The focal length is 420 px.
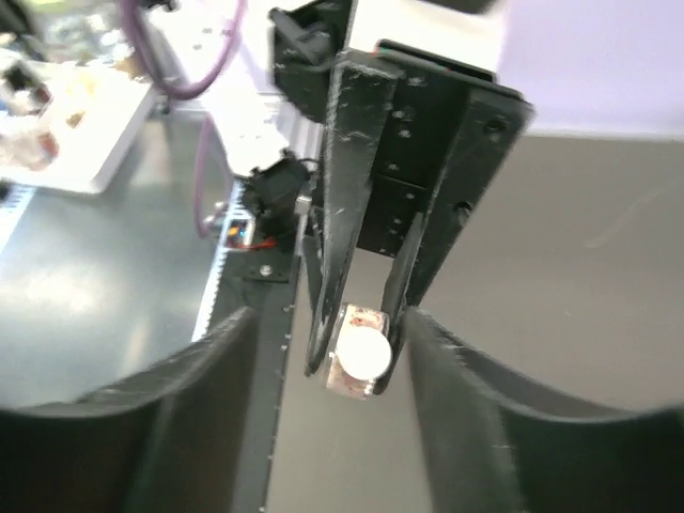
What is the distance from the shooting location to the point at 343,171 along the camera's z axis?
0.161 m

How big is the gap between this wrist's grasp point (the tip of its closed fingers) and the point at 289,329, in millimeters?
429

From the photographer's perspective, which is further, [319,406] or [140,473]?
[319,406]

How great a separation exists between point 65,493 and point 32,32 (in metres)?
1.037

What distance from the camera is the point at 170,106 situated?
79.8 cm

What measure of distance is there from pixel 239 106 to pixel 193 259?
251mm

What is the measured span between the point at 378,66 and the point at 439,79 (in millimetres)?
24

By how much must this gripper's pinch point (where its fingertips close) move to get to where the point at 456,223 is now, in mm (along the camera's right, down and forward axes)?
(49, -34, 16)

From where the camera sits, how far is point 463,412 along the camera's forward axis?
0.272 feet

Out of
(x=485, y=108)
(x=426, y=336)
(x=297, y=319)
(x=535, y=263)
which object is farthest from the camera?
(x=535, y=263)

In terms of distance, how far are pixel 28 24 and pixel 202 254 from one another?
594 millimetres

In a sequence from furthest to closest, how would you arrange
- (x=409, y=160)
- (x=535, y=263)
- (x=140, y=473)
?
(x=535, y=263)
(x=409, y=160)
(x=140, y=473)

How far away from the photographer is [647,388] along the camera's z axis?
51.9 cm

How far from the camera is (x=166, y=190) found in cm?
69.6

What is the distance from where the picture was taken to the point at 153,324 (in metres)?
0.573

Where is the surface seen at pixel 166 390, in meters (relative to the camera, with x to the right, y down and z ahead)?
(-0.033, 0.024, 0.077)

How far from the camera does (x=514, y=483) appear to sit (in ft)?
0.204

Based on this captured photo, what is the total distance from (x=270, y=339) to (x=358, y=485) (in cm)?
20.7

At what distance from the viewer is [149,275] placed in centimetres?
61.3

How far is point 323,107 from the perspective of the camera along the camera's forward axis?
0.920 ft

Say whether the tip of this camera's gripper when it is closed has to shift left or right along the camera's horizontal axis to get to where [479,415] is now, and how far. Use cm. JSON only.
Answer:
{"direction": "right", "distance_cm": 2.8}

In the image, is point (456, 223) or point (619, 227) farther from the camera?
point (619, 227)

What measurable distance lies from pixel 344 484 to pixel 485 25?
0.469 m

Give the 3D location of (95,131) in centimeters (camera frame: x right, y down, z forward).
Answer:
(-42.4, -22.0, 71.3)

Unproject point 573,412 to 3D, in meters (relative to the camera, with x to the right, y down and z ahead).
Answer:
(0.035, 0.023, 0.063)

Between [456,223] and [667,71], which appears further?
[667,71]

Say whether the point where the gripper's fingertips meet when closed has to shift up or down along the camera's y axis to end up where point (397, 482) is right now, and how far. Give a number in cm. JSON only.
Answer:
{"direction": "down", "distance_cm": 23.3}
